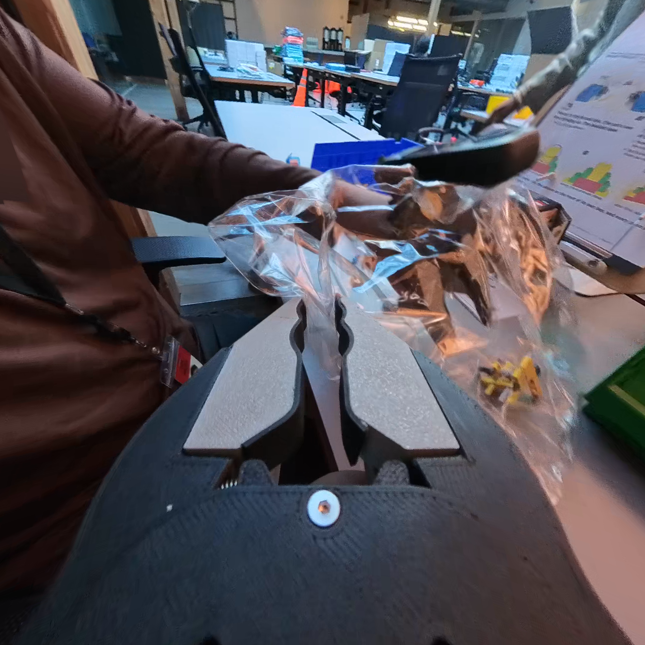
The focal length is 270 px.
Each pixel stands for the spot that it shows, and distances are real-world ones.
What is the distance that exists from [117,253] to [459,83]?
20.192ft

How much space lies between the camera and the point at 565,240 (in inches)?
16.98

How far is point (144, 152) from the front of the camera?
335 millimetres

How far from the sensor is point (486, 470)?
6.0cm

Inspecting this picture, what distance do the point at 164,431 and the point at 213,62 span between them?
564.2cm

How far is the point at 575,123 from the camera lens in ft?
1.459

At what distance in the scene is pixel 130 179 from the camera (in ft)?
1.135

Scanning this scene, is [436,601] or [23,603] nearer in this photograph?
[436,601]

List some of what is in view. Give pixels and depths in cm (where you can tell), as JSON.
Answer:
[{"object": "green box", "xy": [621, 401], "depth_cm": 25.1}, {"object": "instruction sheet", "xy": [593, 146], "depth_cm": 42.3}, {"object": "desk", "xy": [600, 523], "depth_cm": 22.1}, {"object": "brown sleeve", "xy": [139, 164], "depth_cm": 33.8}, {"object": "clear plastic bag", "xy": [384, 244]}]

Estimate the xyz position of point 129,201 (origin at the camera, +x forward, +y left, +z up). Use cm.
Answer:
(37.2, 26.6, 16.7)

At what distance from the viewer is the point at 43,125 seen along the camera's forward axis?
0.265 m

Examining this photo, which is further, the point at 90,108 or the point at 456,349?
the point at 90,108

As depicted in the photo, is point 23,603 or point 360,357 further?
point 23,603

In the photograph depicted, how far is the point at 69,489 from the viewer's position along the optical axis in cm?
24.2

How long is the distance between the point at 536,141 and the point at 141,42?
741.7cm

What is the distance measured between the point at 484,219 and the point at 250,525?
237 mm

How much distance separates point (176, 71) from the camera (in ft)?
5.162

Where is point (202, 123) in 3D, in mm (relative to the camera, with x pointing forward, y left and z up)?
(3540, 1567, 2599)
